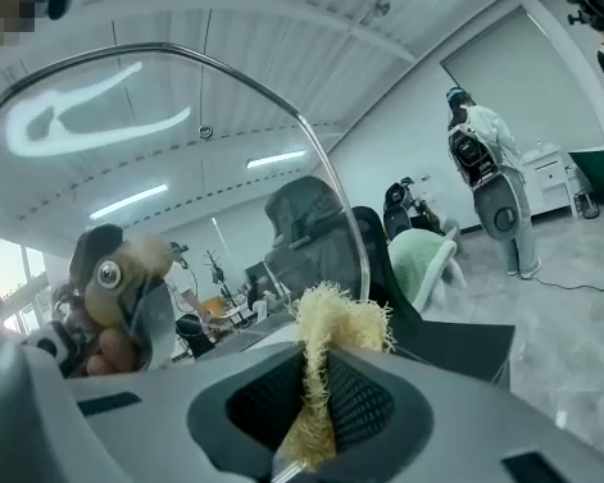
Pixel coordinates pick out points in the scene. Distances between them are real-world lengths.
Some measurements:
Please give distance of the spot at pixel x=340, y=81 from the spot at pixel x=414, y=117. My estimate is 4.2 feet.
is the camera less than 8 feet away from the spot at pixel x=362, y=139
Answer yes or no. No.
Checking: how far is the spot at pixel x=340, y=81 from my camera right now? 7.6 feet, roughly.
Let me know the depth of the spot at pixel x=145, y=291. Depth: 0.3 feet.
Range to the spot at pixel x=487, y=358? Depth: 0.5 feet.
